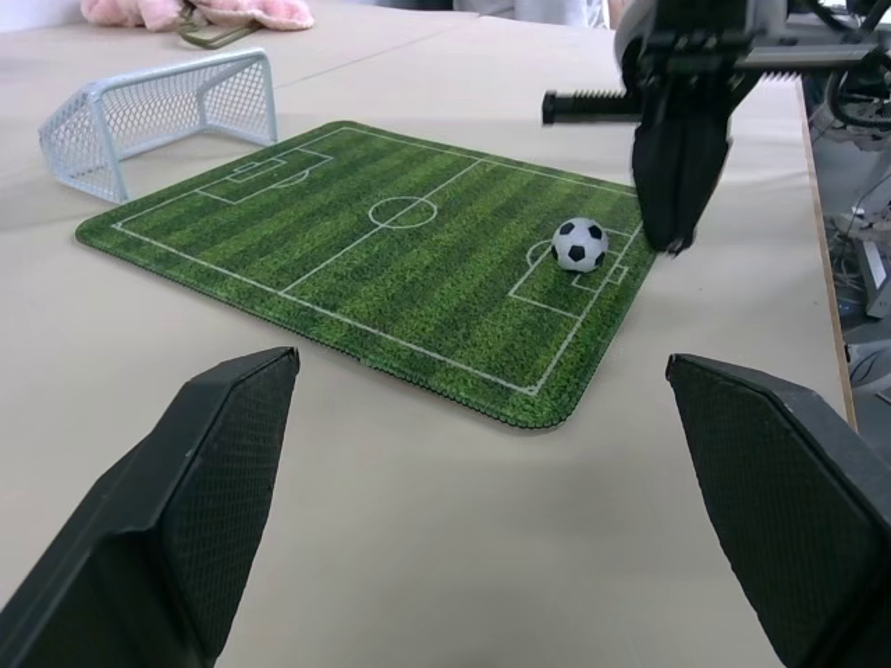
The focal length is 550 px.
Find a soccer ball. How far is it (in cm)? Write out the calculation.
Position in the image: (579, 247)
Edge pixels: (552, 244), (607, 244)
Apparent size = 607 − 552 = 55 px
True size ≈ 2.2 cm
Depth = focal length × true size ÷ apparent size = 550 × 2.2 ÷ 55 = 22.0 cm
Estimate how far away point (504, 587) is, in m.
0.119
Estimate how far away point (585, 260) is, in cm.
22.3
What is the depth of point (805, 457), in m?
0.066
